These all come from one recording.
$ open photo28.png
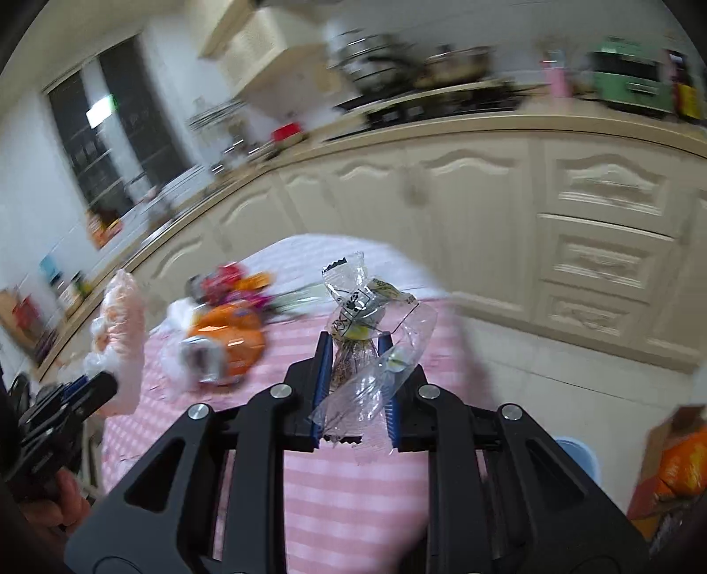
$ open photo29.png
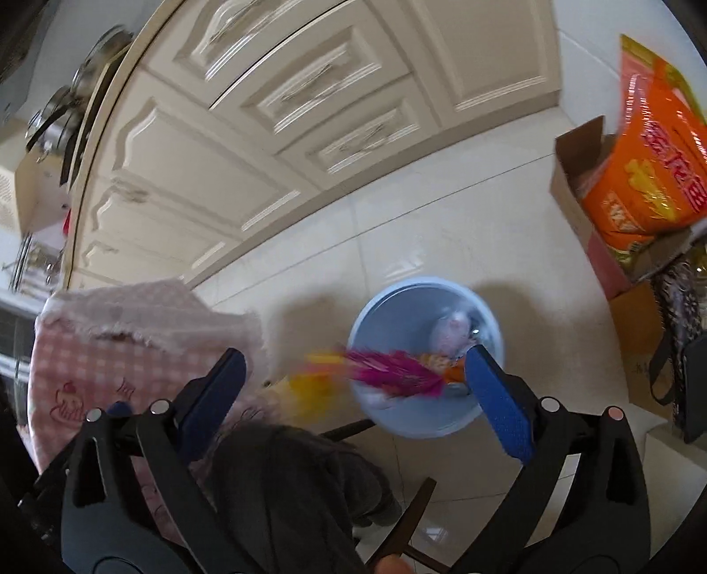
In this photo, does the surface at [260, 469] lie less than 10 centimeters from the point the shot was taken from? No
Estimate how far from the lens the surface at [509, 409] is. 7.1 centimeters
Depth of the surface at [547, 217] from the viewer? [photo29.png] 54.9 centimeters
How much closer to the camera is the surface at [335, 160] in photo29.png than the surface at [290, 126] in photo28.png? 93.2 centimeters
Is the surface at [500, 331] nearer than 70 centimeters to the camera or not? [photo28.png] No
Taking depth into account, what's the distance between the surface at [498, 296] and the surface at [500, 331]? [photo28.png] 18.2 centimeters
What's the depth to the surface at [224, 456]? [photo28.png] 6.5 centimeters
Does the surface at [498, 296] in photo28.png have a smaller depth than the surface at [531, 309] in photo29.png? No
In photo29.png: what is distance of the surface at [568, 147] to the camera 39.7 centimeters
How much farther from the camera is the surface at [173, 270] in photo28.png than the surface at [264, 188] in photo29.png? 28.2 centimeters
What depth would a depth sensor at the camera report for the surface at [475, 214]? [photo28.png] 73.3 centimeters
